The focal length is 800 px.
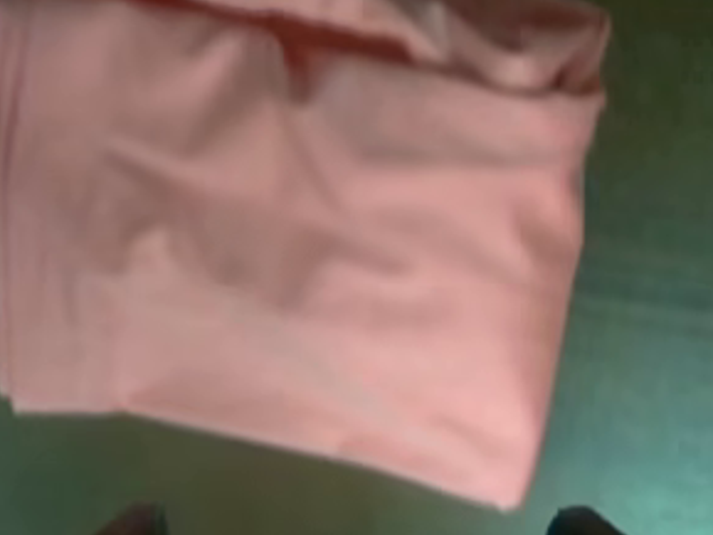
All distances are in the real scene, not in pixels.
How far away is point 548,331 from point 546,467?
0.072m

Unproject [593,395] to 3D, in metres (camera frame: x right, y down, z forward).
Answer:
(0.085, 0.046, 0.289)

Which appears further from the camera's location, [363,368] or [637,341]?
[637,341]

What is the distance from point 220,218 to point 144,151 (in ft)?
0.102

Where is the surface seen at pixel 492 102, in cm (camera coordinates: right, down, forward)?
(3.9, -4.7, 22.7)

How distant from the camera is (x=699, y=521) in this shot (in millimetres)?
300

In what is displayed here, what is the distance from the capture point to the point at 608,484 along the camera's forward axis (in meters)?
0.299

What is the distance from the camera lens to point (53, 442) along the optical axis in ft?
1.036

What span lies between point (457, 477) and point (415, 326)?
0.192 feet

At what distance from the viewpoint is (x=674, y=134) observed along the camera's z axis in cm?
25.9

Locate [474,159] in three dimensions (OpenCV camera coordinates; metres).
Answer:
(0.034, -0.032, 0.233)

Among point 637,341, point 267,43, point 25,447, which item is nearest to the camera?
point 267,43

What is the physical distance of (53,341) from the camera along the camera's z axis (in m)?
0.269

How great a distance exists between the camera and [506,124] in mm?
228

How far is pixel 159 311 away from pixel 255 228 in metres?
0.043

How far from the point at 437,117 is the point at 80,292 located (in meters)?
0.128

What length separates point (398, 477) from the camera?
30.6 cm

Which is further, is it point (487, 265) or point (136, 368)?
point (136, 368)

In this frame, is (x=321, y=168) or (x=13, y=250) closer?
(x=321, y=168)

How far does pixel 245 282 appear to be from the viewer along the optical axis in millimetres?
253

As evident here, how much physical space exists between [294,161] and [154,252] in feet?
0.176

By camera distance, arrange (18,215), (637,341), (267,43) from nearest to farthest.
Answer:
(267,43) < (18,215) < (637,341)

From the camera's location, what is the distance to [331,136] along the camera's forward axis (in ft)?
0.772
